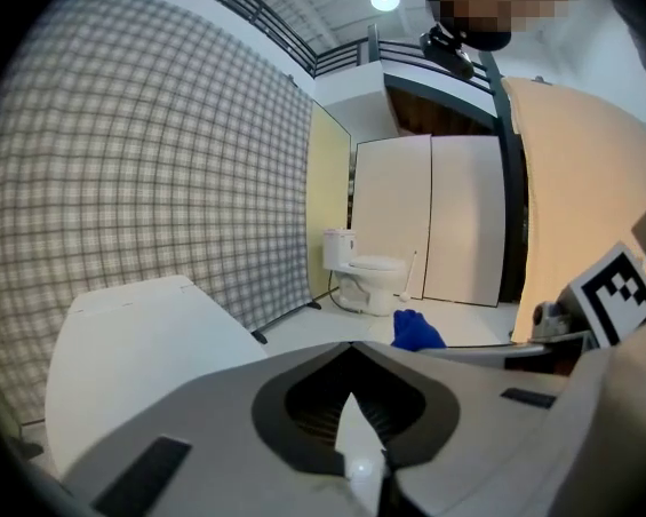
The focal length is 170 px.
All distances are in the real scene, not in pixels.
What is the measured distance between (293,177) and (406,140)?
4.310ft

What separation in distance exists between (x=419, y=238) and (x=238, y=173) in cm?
151.4

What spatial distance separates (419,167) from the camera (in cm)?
142.2

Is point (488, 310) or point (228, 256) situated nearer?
point (228, 256)

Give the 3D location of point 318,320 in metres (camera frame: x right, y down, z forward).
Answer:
(-0.038, 0.450, 1.204)

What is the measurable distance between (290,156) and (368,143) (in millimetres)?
1139

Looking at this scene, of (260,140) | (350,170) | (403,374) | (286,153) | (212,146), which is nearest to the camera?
(403,374)

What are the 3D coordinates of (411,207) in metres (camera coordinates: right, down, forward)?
(0.839, -0.498, 1.494)

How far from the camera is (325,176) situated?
1403 millimetres

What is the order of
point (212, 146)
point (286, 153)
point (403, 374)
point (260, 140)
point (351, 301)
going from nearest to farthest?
point (403, 374) → point (212, 146) → point (260, 140) → point (286, 153) → point (351, 301)

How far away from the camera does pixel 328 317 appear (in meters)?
1.250

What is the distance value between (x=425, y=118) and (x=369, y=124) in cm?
85.0

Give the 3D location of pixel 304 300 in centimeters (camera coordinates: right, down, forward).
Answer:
(-14.6, 32.8, 133.8)

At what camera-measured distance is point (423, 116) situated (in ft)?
5.974

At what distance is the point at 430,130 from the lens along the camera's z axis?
206.8 cm

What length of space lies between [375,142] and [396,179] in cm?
52.6

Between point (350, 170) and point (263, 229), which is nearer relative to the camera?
point (263, 229)

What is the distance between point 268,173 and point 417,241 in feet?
4.502

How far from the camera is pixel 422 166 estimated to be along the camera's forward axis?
1403 mm

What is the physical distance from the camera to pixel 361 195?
1.771 meters

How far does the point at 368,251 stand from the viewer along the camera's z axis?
1.750 metres

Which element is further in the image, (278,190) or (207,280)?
(278,190)

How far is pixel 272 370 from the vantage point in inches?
2.99
